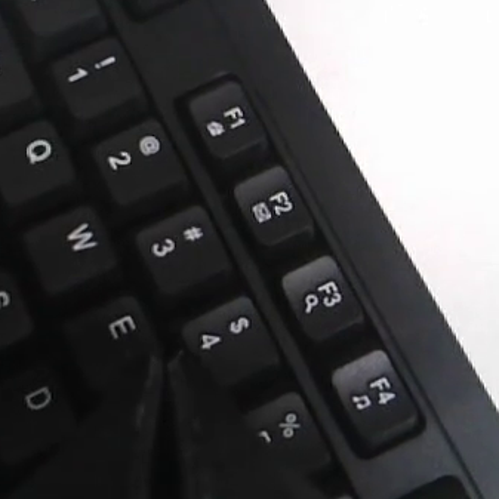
### What's the lateral misalignment of the keyboard at pixel x=71, y=168 relative to the jaws?
For the keyboard at pixel x=71, y=168: 17mm to the left.

### Work out whether, in its camera frame, the gripper shifts up or down to point straight at the keyboard at pixel x=71, y=168.
Shift up, then it points at the keyboard at pixel x=71, y=168.

### Project the fingertip-to-keyboard at pixel x=71, y=168 vector onto the approach axis: how long is it?
35mm ahead.

